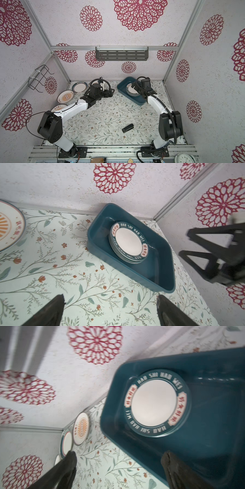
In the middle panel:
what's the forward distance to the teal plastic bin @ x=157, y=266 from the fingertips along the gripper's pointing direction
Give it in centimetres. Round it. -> Approximately 29 centimetres.
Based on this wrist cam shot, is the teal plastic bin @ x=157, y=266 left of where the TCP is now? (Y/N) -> N
